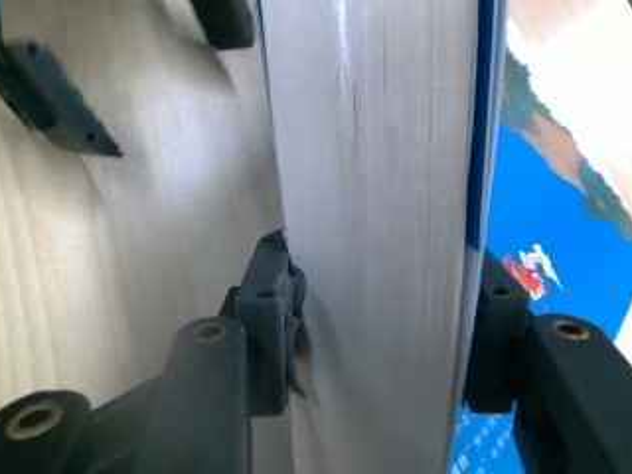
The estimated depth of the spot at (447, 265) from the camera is 2.9 in.
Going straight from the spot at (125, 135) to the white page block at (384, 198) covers 5.3 in.
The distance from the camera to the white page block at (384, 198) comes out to 2.9 in.
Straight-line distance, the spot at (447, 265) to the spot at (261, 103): 6.0 in.
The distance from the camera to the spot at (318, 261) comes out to 3.4 in.
